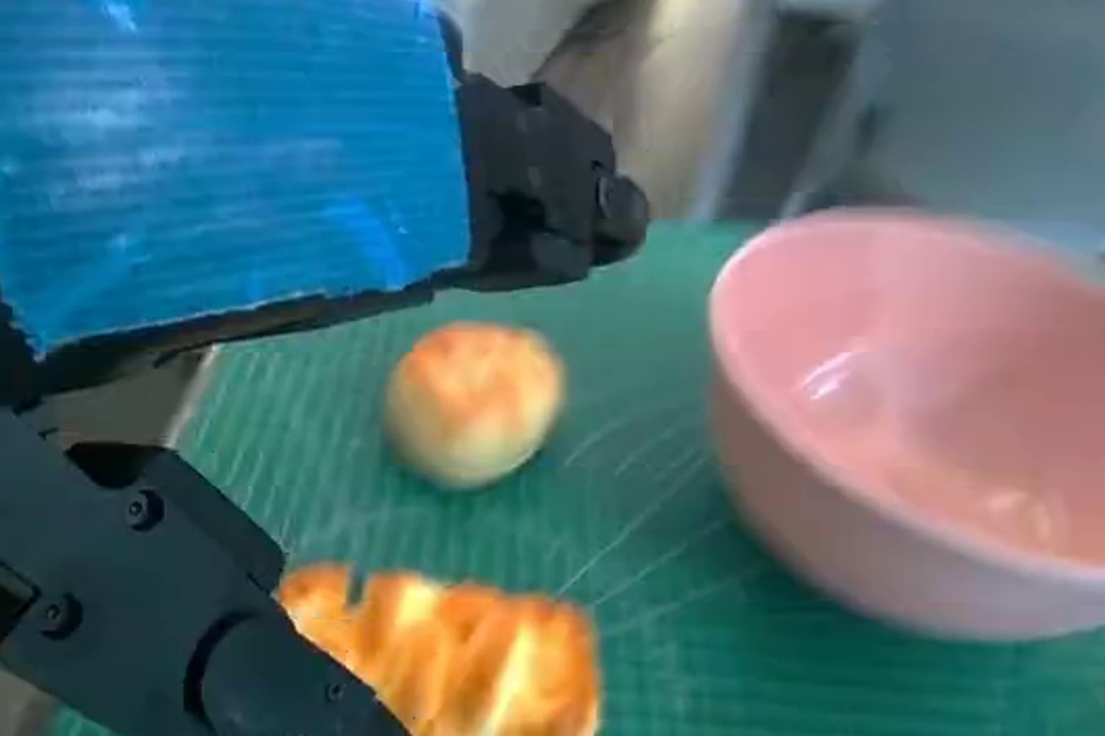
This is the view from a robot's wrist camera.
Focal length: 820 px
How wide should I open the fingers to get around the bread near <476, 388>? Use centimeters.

approx. 7.3cm

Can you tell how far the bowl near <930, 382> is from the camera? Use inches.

approx. 14.5in

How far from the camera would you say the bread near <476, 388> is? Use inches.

approx. 12.9in

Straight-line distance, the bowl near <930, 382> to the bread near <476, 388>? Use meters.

approx. 0.211m

